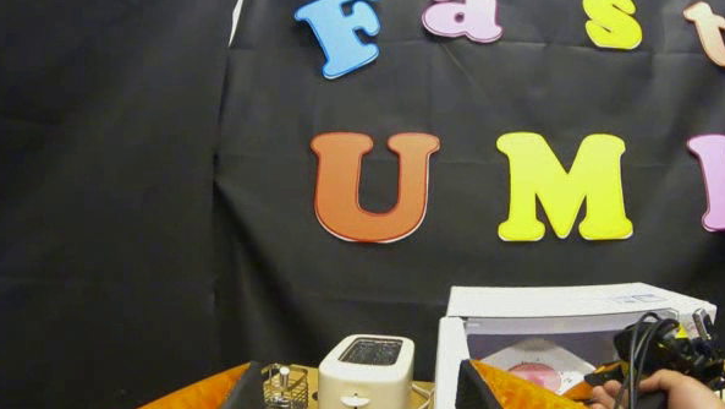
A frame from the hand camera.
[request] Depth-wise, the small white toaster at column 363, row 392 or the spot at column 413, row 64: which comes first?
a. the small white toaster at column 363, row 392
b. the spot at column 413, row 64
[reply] a. the small white toaster at column 363, row 392
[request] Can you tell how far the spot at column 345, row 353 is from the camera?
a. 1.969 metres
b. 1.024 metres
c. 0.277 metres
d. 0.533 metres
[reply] d. 0.533 metres
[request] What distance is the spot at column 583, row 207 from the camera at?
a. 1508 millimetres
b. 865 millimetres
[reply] b. 865 millimetres
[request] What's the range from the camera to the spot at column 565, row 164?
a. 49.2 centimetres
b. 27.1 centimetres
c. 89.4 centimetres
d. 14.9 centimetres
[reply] c. 89.4 centimetres
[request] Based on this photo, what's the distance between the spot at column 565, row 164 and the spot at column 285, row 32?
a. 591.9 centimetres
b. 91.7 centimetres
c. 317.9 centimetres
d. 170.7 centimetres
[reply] b. 91.7 centimetres
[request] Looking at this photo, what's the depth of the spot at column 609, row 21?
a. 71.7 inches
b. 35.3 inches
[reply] b. 35.3 inches
